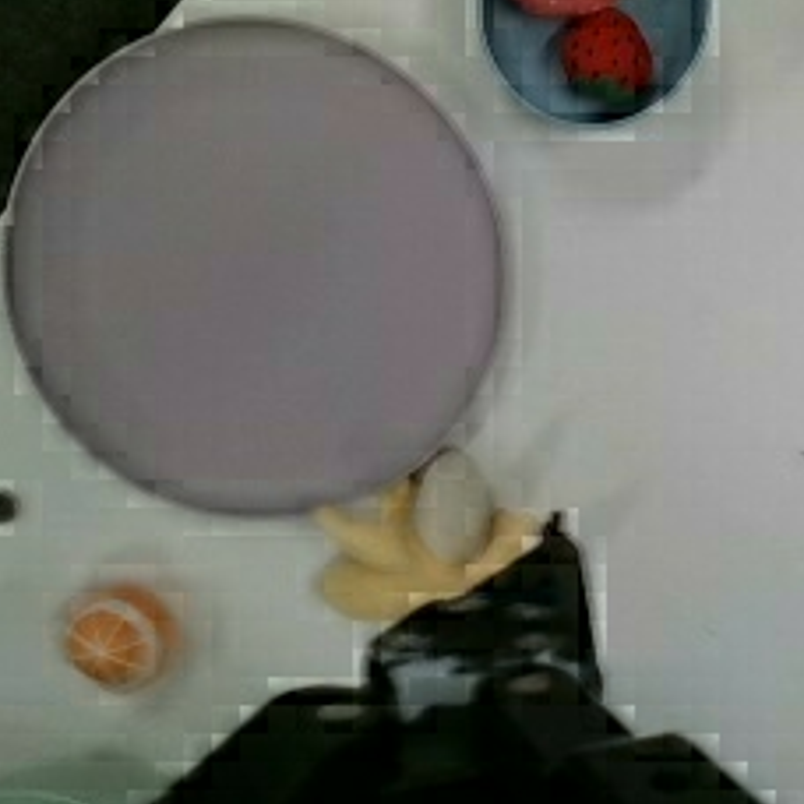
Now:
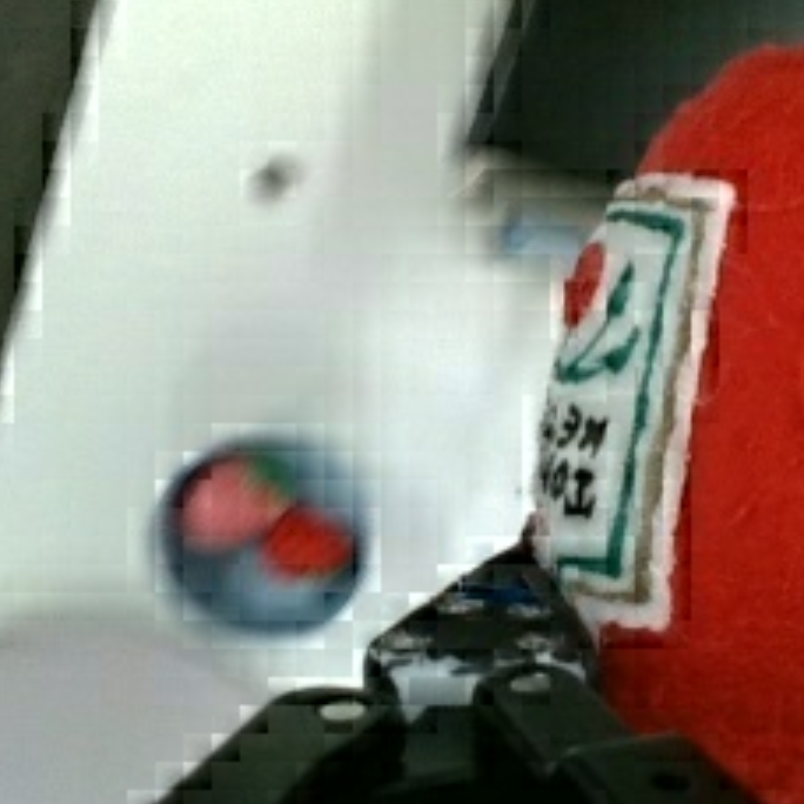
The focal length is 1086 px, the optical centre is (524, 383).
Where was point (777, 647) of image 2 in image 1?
out of view
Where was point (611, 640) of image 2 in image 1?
moved
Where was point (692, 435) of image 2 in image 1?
out of view
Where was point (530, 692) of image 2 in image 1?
on the gripper
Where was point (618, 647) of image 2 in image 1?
moved
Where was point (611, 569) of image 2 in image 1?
moved
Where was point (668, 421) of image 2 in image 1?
out of view
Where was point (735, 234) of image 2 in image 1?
out of view
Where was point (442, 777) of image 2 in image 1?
on the gripper
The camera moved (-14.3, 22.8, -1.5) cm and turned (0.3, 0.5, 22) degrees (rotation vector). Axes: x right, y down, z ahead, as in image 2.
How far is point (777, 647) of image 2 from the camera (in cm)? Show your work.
Match in image 1: out of view, so can't triangulate
Estimated depth ≈ 13.0 cm
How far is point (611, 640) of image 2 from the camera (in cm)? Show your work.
Match in image 1: it moved, so can't triangulate
Estimated depth ≈ 13.5 cm
